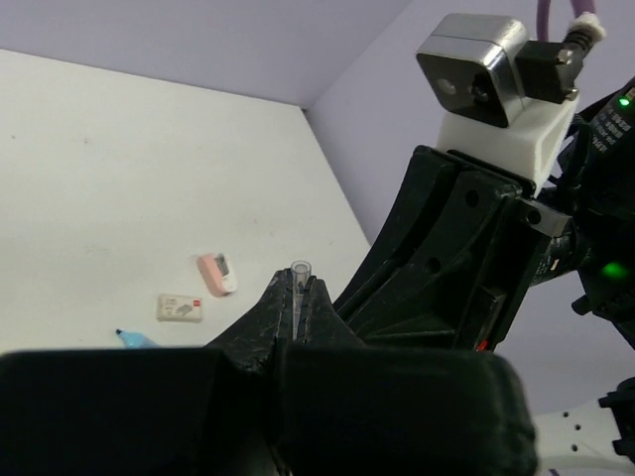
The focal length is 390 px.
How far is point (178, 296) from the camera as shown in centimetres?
50.7

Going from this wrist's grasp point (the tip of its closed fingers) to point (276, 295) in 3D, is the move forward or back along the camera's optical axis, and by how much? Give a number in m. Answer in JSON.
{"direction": "back", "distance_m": 0.031}

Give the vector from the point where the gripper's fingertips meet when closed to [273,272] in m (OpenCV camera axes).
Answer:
(-0.068, 0.034, 0.501)

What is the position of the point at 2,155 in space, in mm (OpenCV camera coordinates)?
(-373, -102, 457)

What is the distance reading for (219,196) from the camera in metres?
0.652

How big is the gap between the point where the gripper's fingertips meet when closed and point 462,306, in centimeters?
8.6

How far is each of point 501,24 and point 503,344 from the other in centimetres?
75.2

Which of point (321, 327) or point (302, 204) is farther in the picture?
point (302, 204)

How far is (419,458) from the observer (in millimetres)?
29

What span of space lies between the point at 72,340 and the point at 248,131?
51.0 centimetres

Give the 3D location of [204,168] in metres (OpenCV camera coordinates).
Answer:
(-0.191, -0.125, 0.660)

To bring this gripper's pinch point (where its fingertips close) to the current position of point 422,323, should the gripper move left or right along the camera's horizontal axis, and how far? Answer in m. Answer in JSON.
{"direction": "right", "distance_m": 0.058}

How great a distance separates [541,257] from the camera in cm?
17.5

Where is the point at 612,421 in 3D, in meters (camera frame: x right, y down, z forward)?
(0.314, 0.192, 0.410)

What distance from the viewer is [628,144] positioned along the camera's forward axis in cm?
18.5

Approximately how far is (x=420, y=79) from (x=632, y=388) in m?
0.639

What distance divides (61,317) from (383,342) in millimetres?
390

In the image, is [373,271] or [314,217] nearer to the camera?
[373,271]

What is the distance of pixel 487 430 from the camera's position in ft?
0.098

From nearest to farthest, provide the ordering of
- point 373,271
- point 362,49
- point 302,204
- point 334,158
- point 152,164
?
point 373,271, point 152,164, point 302,204, point 362,49, point 334,158

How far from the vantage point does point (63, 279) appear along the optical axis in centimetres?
43.8

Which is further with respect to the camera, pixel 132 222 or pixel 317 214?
pixel 317 214

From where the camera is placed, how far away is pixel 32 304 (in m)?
0.407

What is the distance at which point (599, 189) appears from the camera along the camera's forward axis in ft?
0.651

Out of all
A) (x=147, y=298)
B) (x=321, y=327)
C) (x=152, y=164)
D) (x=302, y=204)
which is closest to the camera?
(x=321, y=327)

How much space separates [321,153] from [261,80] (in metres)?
0.212

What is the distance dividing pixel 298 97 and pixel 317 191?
0.857 feet
